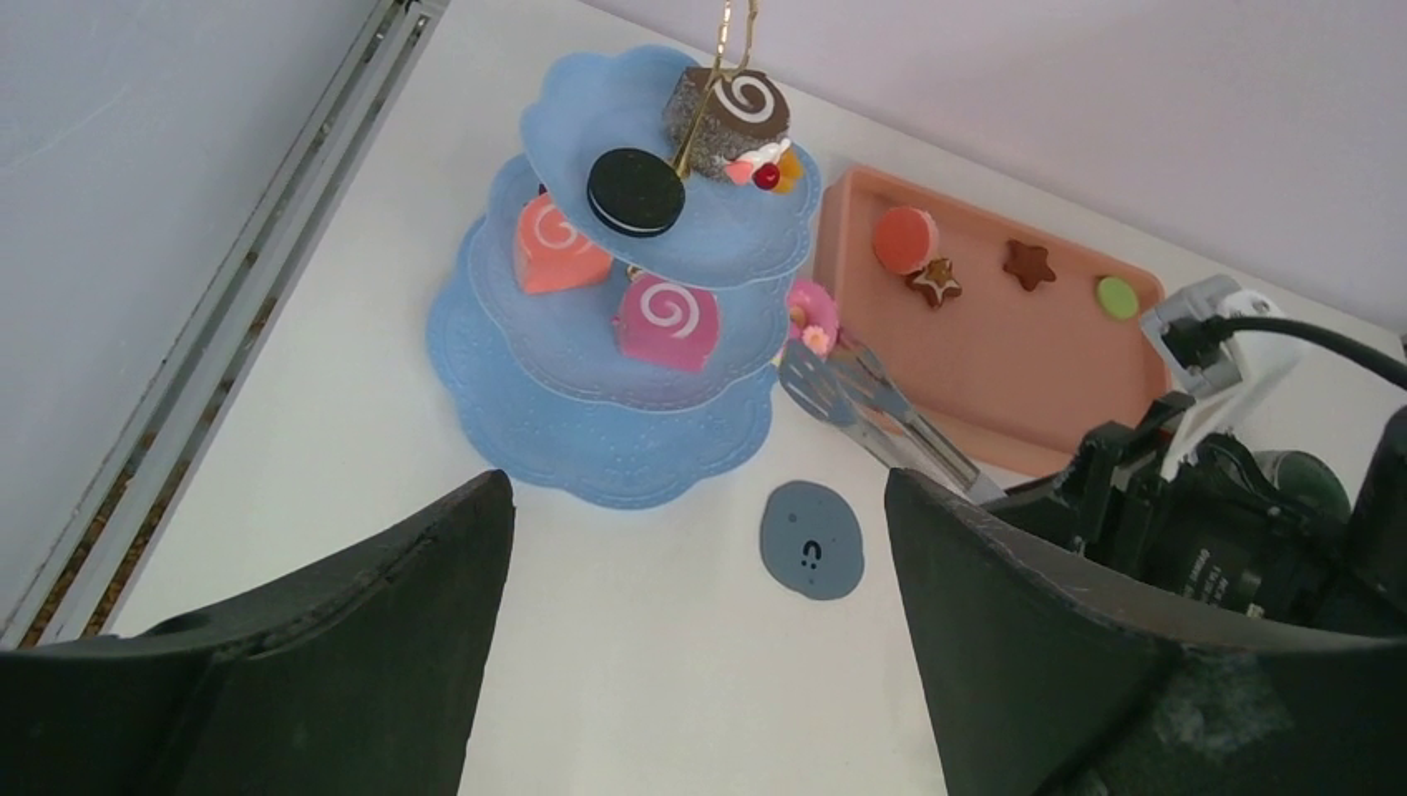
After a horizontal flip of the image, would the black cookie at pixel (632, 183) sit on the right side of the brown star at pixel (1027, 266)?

Yes

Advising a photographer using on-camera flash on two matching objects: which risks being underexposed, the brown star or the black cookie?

The brown star

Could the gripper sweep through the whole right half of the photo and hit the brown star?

Yes

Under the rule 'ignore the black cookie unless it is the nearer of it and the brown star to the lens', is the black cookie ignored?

No

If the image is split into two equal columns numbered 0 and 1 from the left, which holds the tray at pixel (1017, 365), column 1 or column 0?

Column 1

